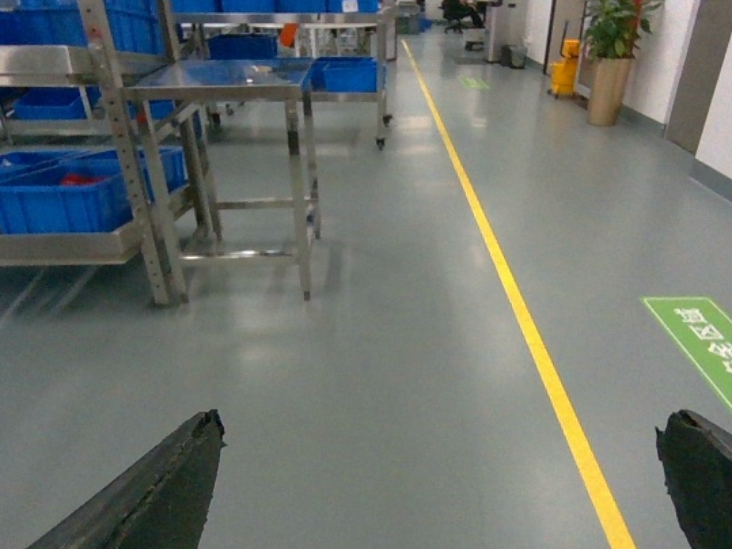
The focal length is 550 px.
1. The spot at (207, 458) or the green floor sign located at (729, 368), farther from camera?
The green floor sign located at (729, 368) is more distant.
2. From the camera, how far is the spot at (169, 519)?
7.9 centimeters.
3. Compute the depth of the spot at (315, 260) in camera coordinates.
It's 240.6 centimeters away.
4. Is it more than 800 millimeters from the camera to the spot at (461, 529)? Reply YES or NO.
YES
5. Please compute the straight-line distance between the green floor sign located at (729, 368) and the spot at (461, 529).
My estimate is 110.4 centimeters.
